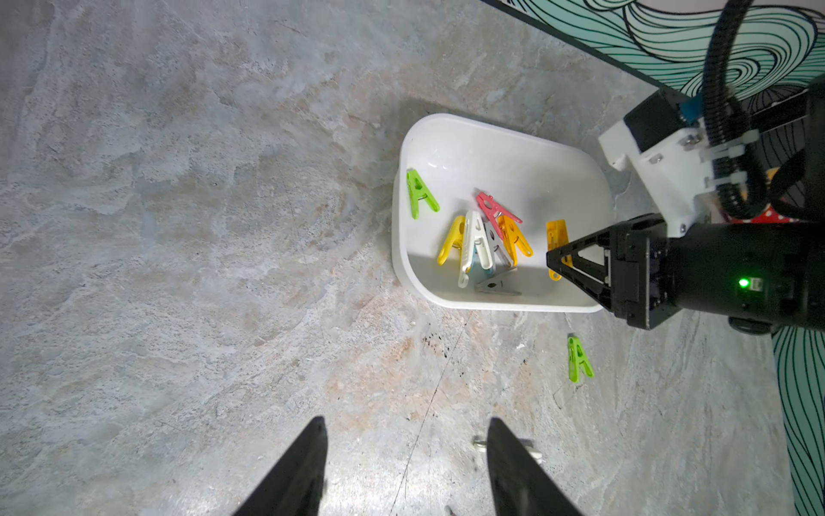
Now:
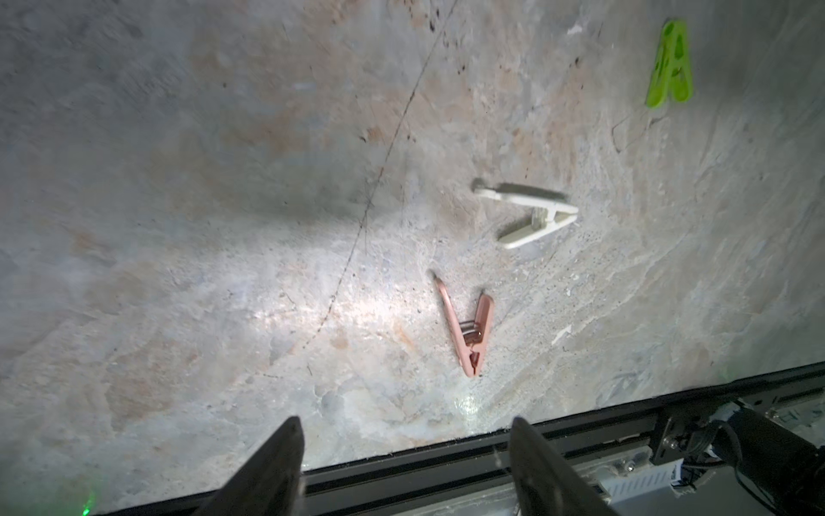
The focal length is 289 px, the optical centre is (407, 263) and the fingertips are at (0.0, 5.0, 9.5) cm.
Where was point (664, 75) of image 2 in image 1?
[575, 363]
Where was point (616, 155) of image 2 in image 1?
[559, 410]
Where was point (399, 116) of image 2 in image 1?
[428, 403]
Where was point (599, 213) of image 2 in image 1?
[557, 451]
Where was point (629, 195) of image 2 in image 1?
[575, 436]
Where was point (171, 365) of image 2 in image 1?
out of view
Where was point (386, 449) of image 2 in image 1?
out of view
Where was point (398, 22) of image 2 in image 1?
[428, 356]
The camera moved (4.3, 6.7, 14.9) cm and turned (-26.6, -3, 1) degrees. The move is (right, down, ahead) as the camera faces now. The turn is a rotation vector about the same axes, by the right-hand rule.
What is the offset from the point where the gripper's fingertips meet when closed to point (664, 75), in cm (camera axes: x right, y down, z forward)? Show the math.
Match in image 1: (575, 363)
Lens distortion: small, but non-square pixels can throw off triangulation
Estimated depth: about 19.8 cm
Right of the camera: about 17.7 cm
Down from the camera: about -12.1 cm
Offset = (right, down, depth) - fingertips = (17.7, -12.1, 19.8) - (0.0, 5.0, 9.5) = (17.7, -17.1, 10.3) cm
Between the fingers? no
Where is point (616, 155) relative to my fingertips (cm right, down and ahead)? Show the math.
Match in image 1: (559, 410)
Lens distortion: small, but non-square pixels can throw off triangulation
Estimated depth: about 21.4 cm
Right of the camera: about 15.5 cm
Down from the camera: about -7.5 cm
Offset = (right, down, depth) - fingertips = (15.5, -7.5, 21.4) - (0.0, 5.0, 9.5) = (15.5, -12.5, 11.9) cm
Between the fingers? no
